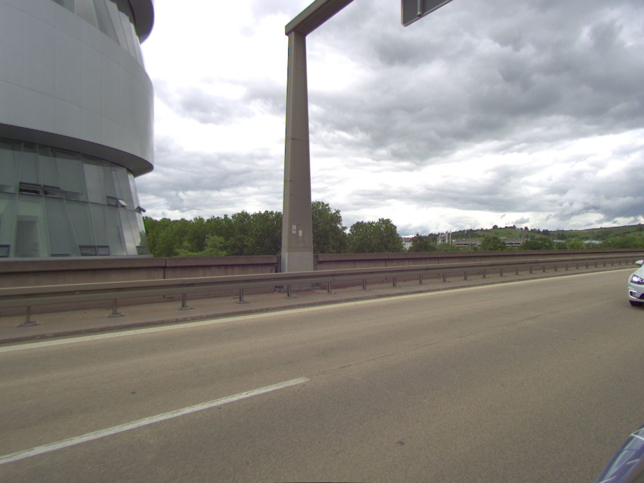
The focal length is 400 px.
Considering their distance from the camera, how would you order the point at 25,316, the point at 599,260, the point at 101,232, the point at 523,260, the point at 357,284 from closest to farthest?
1. the point at 25,316
2. the point at 357,284
3. the point at 523,260
4. the point at 599,260
5. the point at 101,232

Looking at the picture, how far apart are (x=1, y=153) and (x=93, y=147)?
5.42 m

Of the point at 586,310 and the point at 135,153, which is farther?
the point at 135,153

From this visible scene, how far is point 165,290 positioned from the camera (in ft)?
25.8

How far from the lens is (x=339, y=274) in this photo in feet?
35.2

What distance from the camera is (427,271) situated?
42.5 ft

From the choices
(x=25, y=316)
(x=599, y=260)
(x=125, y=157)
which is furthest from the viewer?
(x=125, y=157)

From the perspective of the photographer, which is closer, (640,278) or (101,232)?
(640,278)

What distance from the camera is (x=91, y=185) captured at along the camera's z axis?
2815 centimetres

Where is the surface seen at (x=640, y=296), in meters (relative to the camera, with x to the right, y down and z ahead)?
(7.26, 1.20, 9.09)

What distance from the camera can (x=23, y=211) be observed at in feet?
76.8

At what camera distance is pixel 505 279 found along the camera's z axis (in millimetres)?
15007

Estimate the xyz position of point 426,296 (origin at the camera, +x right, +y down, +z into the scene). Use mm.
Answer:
(2844, 1425, 10823)

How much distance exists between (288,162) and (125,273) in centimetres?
500

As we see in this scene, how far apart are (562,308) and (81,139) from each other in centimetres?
2806

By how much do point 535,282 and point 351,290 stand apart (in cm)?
735

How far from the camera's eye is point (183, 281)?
8065mm

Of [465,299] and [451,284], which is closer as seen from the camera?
[465,299]

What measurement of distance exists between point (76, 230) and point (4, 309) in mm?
21560

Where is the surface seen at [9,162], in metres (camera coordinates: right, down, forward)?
(-18.05, -4.38, 23.07)

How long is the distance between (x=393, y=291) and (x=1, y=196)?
23.4m

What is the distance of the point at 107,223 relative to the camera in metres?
28.9

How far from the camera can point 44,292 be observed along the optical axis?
263 inches
